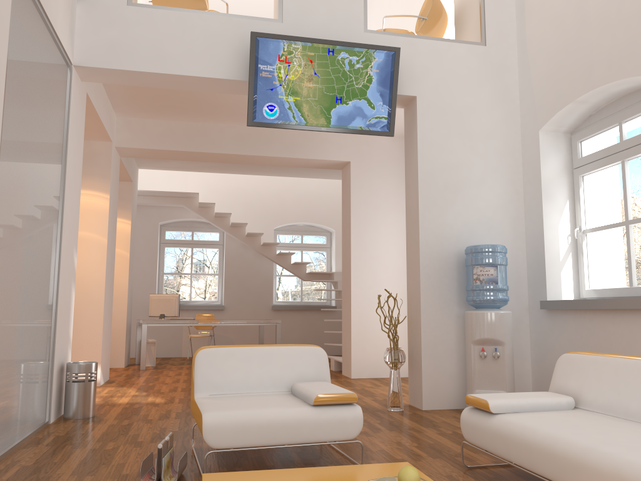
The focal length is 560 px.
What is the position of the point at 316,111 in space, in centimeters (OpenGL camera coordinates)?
(-4, 119, -510)

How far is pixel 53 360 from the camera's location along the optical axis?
4.47m

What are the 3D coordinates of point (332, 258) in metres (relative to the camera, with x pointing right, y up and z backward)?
(0.25, -0.38, -11.96)

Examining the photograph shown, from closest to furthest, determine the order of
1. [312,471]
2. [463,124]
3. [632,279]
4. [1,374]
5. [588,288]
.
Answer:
[312,471]
[1,374]
[632,279]
[588,288]
[463,124]

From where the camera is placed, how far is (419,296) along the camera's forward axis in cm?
522

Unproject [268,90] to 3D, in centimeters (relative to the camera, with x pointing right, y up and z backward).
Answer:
(-46, 135, -498)

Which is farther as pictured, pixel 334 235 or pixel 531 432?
pixel 334 235

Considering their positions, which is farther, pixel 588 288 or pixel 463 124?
pixel 463 124

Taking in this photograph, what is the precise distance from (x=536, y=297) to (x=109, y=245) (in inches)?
198

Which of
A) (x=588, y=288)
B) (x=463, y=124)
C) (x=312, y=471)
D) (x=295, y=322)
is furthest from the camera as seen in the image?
(x=295, y=322)

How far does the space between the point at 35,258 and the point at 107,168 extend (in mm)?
3218

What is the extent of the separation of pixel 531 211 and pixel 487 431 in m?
3.06

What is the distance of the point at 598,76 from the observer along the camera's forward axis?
15.0ft

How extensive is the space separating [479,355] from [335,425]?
7.16 ft

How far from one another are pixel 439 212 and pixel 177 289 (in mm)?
8947

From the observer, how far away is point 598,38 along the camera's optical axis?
4563 mm

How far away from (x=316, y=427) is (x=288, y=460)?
409 mm

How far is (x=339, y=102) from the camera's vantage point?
513cm

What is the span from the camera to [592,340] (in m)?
4.53

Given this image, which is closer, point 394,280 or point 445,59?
point 445,59

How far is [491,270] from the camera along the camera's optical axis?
16.1 feet

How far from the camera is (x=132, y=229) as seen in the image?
9.24 m

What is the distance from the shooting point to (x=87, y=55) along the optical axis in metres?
4.83
